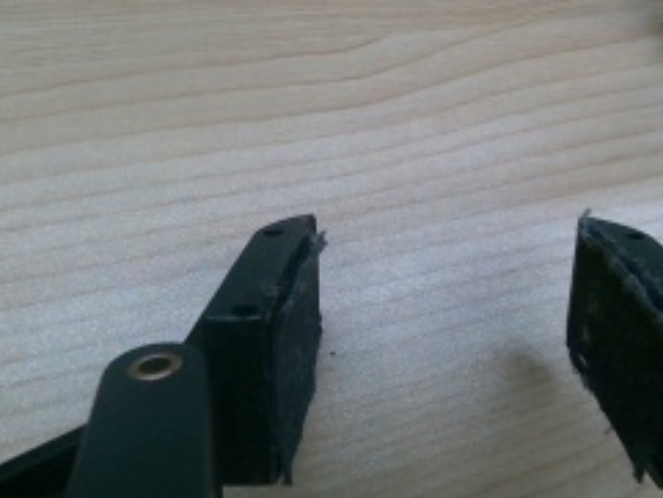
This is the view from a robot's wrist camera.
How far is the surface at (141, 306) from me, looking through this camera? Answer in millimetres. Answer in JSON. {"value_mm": 114}
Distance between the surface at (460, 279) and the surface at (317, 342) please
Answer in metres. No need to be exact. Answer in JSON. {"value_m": 0.03}
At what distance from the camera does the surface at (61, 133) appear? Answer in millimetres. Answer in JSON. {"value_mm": 133}
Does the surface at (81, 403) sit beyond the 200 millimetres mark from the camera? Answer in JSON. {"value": false}
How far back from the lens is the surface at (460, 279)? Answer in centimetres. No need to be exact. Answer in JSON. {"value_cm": 12}
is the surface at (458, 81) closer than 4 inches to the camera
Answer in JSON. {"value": false}
